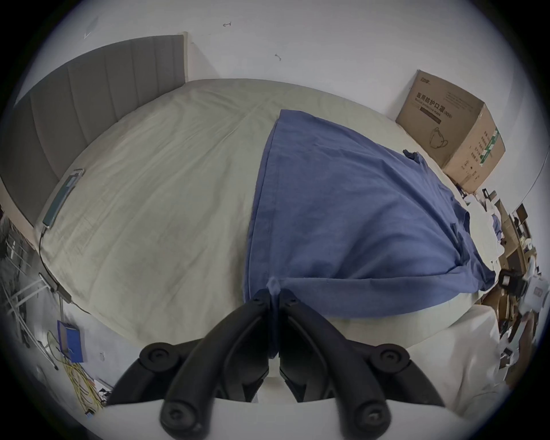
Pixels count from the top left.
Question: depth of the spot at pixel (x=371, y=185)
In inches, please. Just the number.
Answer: 9.5

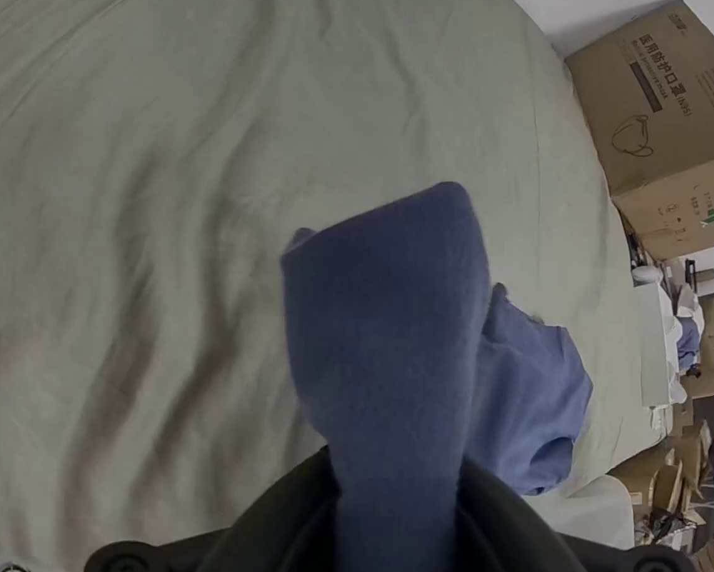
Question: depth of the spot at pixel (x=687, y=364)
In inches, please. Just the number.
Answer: 33.1

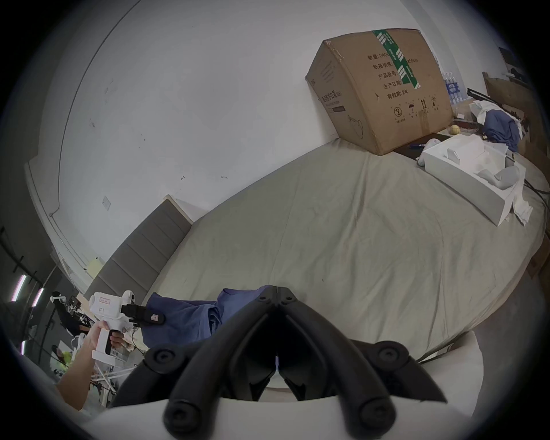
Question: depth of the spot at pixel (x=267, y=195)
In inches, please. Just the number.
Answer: 32.5

